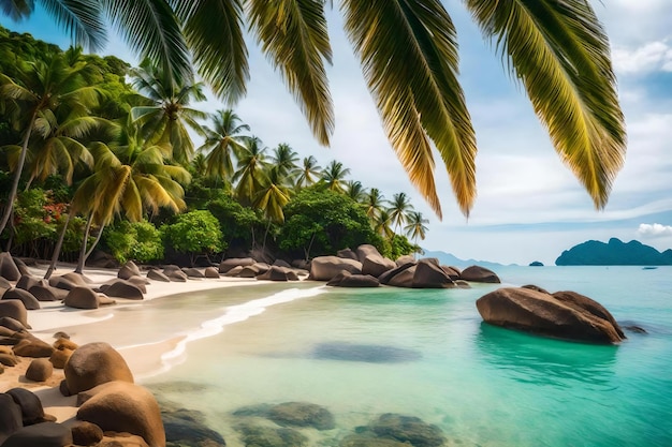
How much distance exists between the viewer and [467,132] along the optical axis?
371cm

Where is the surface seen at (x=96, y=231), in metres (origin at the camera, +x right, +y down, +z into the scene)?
(-13.92, 0.44, 25.52)

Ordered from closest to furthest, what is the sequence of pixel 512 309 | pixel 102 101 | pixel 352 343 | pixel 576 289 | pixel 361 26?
1. pixel 361 26
2. pixel 352 343
3. pixel 512 309
4. pixel 102 101
5. pixel 576 289

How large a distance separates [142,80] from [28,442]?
94.3 feet

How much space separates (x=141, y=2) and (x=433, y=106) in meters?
3.69

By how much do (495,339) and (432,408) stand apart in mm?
5585

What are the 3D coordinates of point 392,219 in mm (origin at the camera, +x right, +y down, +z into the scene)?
(7250, -552, 56562)

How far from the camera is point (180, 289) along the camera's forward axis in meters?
18.9

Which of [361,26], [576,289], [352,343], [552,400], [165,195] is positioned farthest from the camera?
[576,289]

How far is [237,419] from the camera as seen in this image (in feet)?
14.8

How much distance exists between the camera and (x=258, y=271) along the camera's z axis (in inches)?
1182

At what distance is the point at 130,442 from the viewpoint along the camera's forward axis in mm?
3299

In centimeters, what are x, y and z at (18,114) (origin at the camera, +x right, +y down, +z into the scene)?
(-1392, -481, 1930)

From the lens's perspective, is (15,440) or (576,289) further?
(576,289)

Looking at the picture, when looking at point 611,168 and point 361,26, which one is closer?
point 611,168

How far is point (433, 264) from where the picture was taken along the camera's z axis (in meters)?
25.7

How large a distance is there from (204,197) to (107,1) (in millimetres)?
33579

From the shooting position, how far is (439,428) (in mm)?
4703

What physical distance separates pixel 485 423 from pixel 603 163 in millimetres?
3290

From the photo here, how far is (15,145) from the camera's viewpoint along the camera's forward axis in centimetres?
1981

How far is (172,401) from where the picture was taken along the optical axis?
4781 mm

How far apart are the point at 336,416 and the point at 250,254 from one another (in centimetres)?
3525

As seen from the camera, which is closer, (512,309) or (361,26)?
(361,26)
